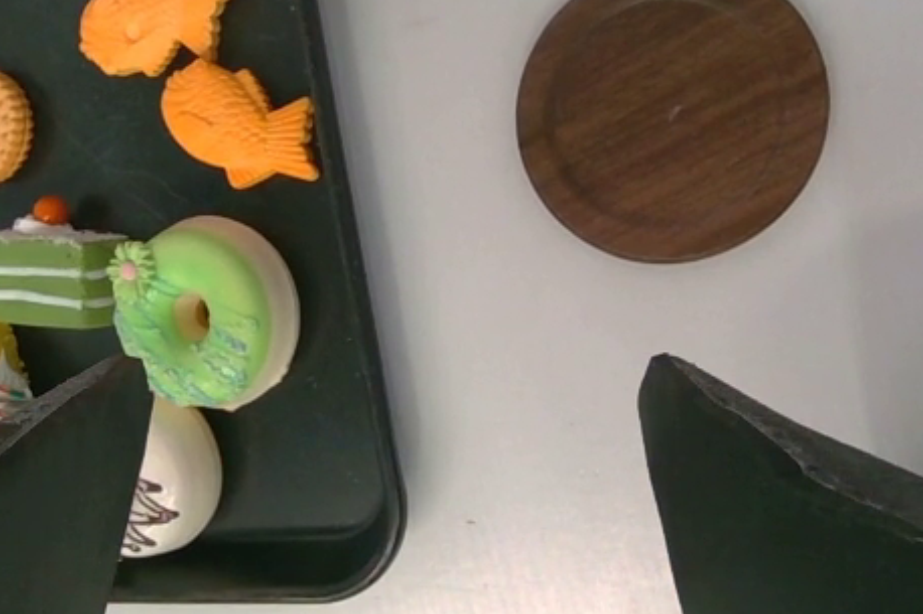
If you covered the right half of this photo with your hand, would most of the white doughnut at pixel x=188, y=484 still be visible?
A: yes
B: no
A
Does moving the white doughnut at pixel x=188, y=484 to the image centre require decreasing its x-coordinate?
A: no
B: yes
A
